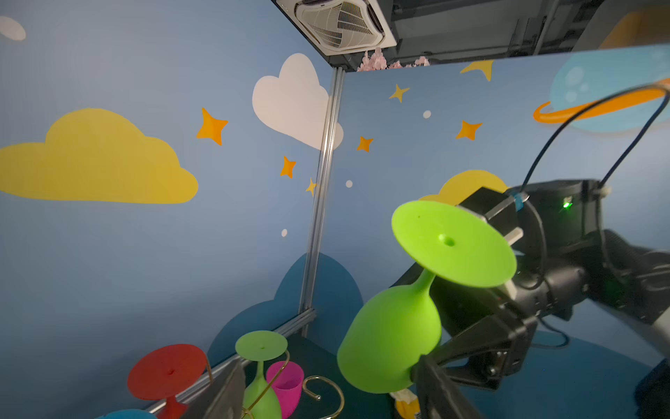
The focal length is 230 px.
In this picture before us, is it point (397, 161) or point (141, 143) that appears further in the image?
point (397, 161)

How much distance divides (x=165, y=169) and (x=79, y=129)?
117mm

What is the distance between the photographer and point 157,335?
0.486 metres

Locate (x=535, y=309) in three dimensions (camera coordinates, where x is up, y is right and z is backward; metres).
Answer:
(-0.068, 0.184, -0.210)

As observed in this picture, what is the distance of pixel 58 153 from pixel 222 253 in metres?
0.316

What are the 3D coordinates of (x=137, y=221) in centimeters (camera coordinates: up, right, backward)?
(1.2, -33.9, -41.2)

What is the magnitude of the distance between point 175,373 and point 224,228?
342 mm

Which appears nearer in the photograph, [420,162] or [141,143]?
[141,143]

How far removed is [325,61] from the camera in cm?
74.4

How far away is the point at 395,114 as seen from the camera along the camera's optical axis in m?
0.734

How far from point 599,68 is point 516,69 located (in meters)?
0.148

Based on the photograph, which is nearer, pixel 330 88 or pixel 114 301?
pixel 114 301

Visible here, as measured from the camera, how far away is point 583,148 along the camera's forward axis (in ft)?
1.771

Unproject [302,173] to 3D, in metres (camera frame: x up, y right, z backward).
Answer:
(0.166, -0.095, -0.770)

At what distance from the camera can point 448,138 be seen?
26.35 inches

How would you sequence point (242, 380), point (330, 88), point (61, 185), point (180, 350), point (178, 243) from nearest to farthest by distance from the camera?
point (242, 380) → point (180, 350) → point (61, 185) → point (178, 243) → point (330, 88)

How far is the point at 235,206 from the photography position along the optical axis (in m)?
0.577

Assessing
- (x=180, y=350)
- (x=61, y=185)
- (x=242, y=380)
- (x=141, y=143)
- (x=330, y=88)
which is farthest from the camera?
(x=330, y=88)

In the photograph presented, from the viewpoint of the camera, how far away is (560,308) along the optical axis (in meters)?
0.223

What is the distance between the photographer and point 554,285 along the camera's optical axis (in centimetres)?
22.1

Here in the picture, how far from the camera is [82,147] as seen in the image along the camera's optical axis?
0.336m

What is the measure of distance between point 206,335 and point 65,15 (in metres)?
0.583

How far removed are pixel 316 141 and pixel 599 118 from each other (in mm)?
704
